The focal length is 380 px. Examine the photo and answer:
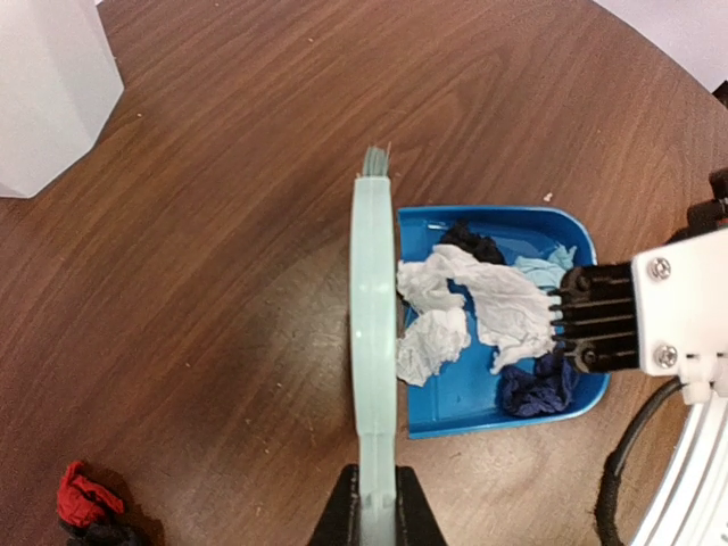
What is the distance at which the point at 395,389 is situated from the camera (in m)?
0.085

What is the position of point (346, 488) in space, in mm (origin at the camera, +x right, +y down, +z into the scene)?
(-6, 46, 79)

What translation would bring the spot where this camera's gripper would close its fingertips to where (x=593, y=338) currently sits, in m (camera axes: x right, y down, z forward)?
(0.065, -0.037, 0.009)

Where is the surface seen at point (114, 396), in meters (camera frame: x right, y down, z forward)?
(-0.149, 0.064, 0.179)

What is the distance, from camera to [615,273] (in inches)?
3.95

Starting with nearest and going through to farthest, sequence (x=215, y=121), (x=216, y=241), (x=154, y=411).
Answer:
(x=154, y=411) → (x=216, y=241) → (x=215, y=121)

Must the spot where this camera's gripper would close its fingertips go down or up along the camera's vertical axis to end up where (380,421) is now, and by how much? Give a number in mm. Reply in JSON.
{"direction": "up", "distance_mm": 21}

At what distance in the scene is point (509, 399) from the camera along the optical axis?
0.189 meters

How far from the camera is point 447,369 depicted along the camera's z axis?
0.651 ft

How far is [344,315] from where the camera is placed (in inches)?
8.07

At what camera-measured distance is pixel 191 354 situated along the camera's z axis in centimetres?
19.2

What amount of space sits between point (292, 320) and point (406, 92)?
0.181m

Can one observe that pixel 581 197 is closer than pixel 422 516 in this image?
No

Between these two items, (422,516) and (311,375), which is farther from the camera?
(311,375)

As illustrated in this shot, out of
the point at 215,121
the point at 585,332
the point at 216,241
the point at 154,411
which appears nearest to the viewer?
the point at 585,332

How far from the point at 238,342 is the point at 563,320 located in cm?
15.9

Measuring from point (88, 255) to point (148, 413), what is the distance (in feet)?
0.366

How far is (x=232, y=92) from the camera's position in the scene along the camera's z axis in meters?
0.246

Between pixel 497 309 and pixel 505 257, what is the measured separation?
0.115 feet

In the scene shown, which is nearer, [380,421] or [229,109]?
[380,421]

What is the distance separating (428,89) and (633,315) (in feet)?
0.747

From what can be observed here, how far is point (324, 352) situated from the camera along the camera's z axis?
19.9 cm

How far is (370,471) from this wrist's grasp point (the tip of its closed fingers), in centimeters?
1.7

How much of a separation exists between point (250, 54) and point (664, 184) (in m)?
0.364

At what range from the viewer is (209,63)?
25.5 centimetres

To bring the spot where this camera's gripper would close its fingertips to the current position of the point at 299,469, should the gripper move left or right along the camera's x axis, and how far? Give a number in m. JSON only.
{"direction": "left", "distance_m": 0.039}

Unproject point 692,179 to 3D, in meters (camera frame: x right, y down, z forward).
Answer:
(0.300, -0.099, 0.265)
